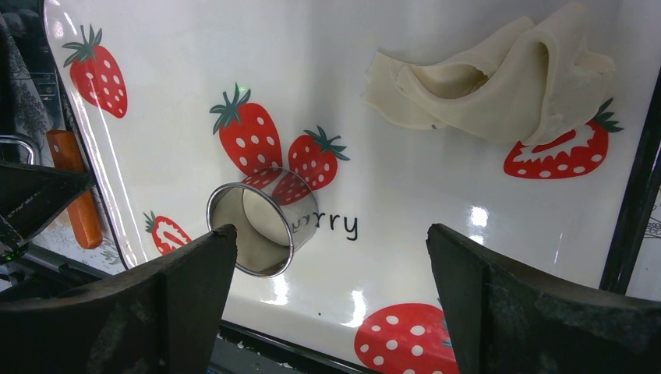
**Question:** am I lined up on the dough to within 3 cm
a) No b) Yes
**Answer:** a

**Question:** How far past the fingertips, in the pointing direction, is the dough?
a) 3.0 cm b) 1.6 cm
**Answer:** a

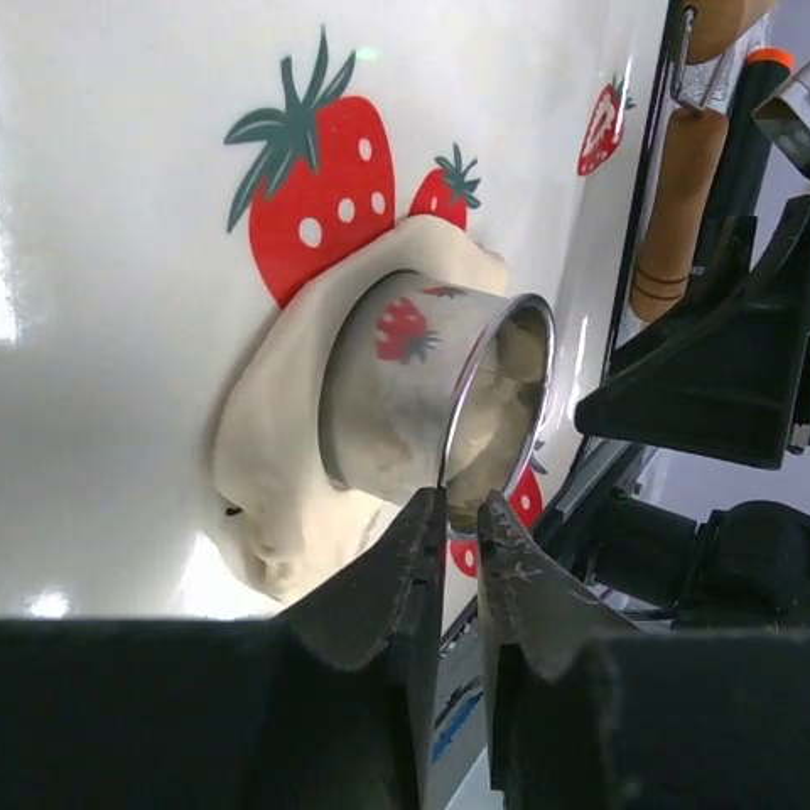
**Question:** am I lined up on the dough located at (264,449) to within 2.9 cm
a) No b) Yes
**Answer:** a

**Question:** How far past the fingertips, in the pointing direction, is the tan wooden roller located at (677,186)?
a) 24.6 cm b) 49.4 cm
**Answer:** a

